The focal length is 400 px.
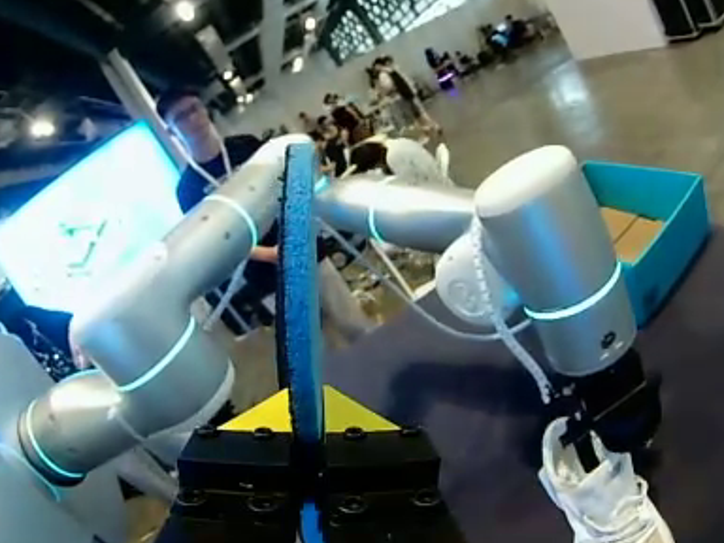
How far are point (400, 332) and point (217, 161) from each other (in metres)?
1.038

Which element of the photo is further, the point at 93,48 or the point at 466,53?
the point at 466,53

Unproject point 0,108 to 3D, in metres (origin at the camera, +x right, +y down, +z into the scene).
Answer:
(-4.993, -2.230, 3.456)

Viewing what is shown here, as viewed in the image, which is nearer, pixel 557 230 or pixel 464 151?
pixel 557 230

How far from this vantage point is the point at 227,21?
228.99 inches

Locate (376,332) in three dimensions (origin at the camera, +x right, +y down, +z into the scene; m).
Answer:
(0.041, 0.171, 1.099)

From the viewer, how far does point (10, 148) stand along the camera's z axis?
4.075 metres

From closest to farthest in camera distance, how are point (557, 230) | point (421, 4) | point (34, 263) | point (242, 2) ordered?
point (557, 230)
point (34, 263)
point (242, 2)
point (421, 4)

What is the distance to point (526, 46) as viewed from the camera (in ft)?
20.295

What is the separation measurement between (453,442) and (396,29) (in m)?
7.741

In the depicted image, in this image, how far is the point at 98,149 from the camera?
5.073 ft

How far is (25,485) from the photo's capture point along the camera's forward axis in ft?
0.919

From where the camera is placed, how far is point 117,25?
408.8 cm

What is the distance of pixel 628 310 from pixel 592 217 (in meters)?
0.100

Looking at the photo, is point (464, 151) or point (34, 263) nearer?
point (34, 263)

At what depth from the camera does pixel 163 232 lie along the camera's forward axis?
177.2cm

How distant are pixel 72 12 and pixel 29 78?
1182 mm

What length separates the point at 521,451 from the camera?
1.838 feet

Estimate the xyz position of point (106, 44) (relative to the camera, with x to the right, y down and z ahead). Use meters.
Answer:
(-3.709, -3.363, 4.261)

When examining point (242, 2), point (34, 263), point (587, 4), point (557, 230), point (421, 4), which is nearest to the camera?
point (557, 230)

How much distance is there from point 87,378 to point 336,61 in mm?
7578

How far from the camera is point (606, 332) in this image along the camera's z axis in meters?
0.283

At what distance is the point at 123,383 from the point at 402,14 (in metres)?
7.923
